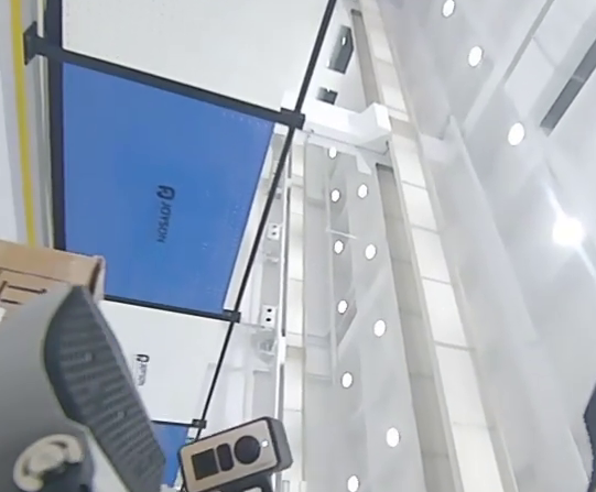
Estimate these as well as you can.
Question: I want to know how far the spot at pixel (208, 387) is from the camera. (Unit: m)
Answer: Roughly 3.943 meters.

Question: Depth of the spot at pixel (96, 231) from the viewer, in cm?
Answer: Roughly 300.5 centimeters.

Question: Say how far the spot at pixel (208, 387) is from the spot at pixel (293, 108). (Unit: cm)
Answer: I'd say 231.2 centimeters.

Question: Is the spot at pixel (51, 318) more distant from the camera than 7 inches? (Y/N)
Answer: N.

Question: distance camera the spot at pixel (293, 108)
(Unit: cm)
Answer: Depth: 251.0 centimeters.

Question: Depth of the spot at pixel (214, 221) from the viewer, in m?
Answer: That's 2.941 meters.

